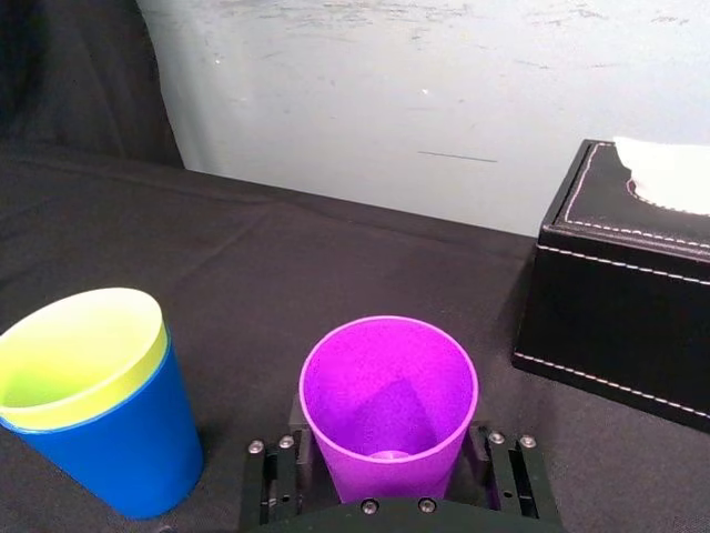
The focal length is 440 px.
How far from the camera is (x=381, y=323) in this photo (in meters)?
0.177

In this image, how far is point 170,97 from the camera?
34.45 inches

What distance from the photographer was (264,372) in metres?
0.268

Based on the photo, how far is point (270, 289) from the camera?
0.335m

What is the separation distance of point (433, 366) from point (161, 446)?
4.55 inches

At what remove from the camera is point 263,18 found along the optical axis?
2.212 feet

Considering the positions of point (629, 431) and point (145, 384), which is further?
point (629, 431)

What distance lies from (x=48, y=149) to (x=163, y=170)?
0.834 feet

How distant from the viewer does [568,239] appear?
0.196m

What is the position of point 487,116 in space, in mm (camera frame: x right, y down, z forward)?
(170, -209, 578)

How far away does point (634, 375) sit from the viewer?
217mm

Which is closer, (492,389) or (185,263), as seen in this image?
(492,389)

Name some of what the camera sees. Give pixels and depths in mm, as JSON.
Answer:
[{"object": "blue cup", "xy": [122, 451], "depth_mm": 162}, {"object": "yellow-green cup", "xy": [77, 356], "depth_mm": 191}, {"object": "purple cup", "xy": [389, 383], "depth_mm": 195}, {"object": "black tissue box", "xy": [621, 300], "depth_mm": 199}]

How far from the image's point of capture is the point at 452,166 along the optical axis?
643 millimetres

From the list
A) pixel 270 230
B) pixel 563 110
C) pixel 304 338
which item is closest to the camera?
pixel 304 338

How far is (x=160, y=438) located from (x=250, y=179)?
771 millimetres

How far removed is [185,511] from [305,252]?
218 mm

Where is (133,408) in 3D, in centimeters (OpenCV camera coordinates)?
(-8.1, 4.8, 15.6)
